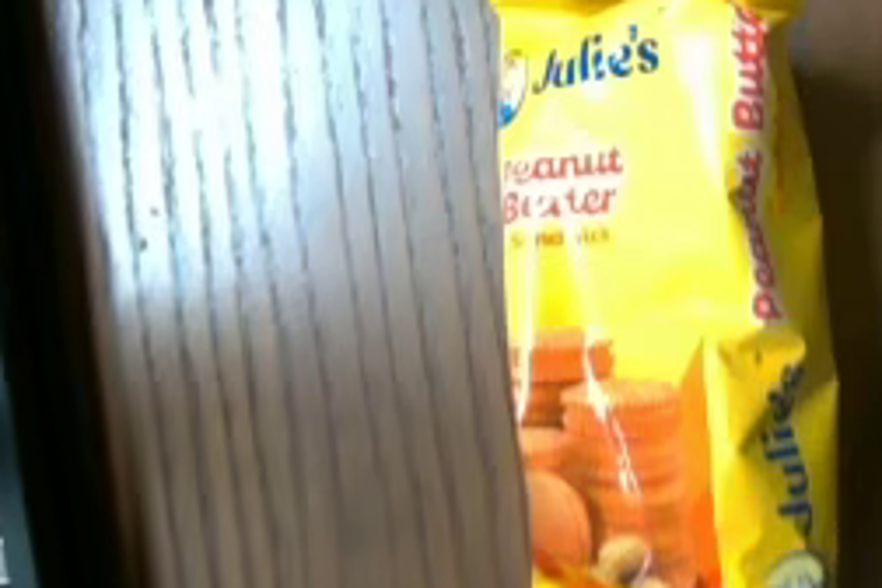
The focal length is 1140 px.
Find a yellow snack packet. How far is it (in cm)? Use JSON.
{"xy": [659, 204], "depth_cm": 15.2}
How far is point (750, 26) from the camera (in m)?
0.14
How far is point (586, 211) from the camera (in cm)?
15.8
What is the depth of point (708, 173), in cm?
14.7
